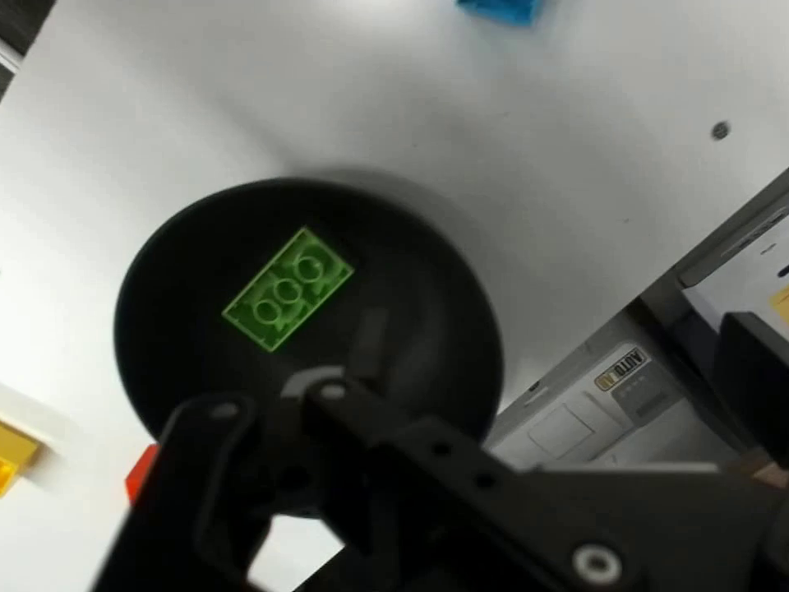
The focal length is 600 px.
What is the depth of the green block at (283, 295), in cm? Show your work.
Physical span ≈ 5.9 cm
Opposite edges: (245, 335), (330, 247)
Span in pixels = √((330 − 245)² + (335 − 247)²) = 122 px
Distance = focal length × physical span / span in pixels = 600 × 5.9 / 122 = 29.0 cm
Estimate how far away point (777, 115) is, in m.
0.28
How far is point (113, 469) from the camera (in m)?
0.38
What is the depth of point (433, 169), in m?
0.29
